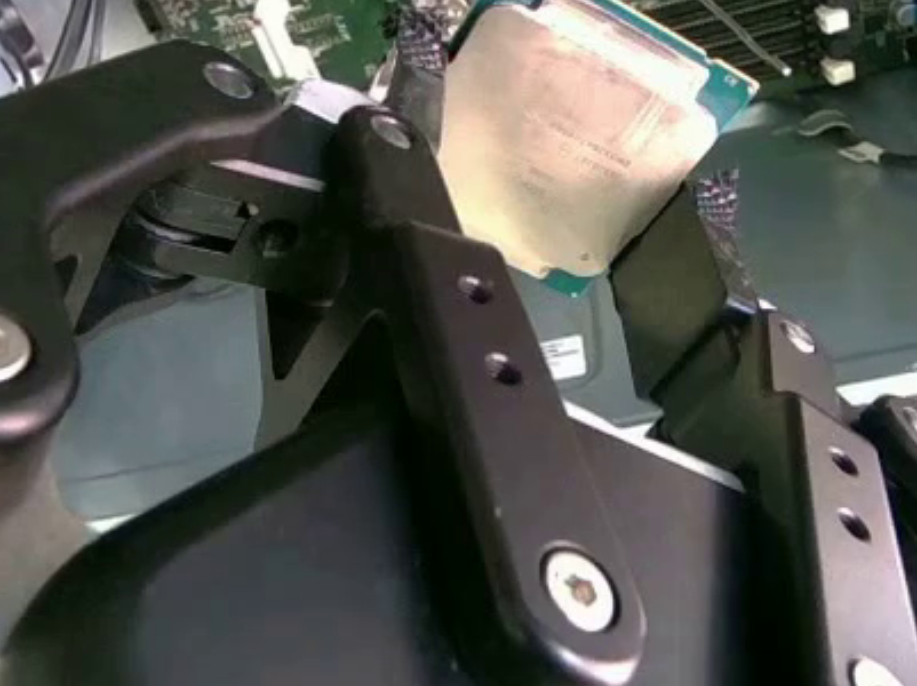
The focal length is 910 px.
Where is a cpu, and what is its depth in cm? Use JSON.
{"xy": [581, 136], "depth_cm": 14.3}
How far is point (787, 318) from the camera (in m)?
0.13
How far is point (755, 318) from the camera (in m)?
0.12
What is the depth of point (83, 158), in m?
0.08
